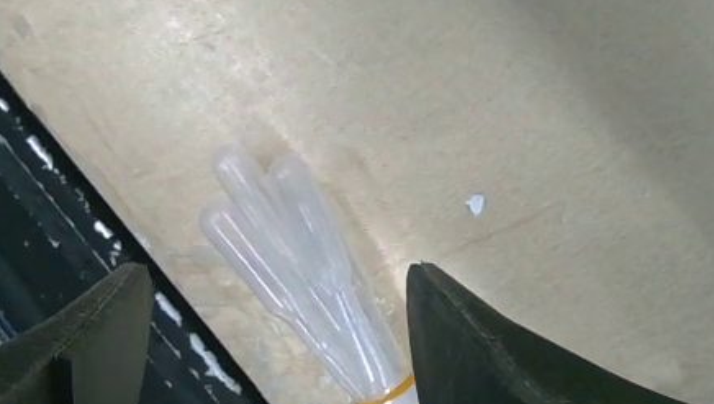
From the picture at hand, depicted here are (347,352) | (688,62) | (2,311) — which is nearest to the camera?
(688,62)

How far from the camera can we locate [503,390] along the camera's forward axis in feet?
0.283

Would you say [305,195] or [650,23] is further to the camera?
[305,195]

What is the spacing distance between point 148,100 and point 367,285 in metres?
0.093

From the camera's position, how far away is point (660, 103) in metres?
0.195

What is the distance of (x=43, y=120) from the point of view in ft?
0.786

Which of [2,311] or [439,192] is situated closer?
[439,192]

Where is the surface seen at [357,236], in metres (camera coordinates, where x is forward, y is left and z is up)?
(0.222, 0.000, -0.011)

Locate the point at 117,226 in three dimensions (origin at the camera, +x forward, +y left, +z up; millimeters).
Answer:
(241, 84, -9)

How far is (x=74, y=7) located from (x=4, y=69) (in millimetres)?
37

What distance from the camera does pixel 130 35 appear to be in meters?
0.226

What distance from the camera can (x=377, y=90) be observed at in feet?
0.694

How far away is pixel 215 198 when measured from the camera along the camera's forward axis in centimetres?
23.0

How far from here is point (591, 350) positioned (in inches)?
8.35

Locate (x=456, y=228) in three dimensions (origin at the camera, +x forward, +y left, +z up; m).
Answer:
(0.214, -0.028, -0.008)

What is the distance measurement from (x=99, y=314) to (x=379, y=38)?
130mm

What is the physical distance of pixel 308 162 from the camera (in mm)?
220

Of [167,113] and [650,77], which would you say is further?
[167,113]

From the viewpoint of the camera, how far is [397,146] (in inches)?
8.41

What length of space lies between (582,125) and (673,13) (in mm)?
35

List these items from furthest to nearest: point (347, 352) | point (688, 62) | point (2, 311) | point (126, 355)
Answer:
point (2, 311)
point (347, 352)
point (688, 62)
point (126, 355)

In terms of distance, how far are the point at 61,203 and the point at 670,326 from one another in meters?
0.196

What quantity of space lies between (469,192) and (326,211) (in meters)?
0.043
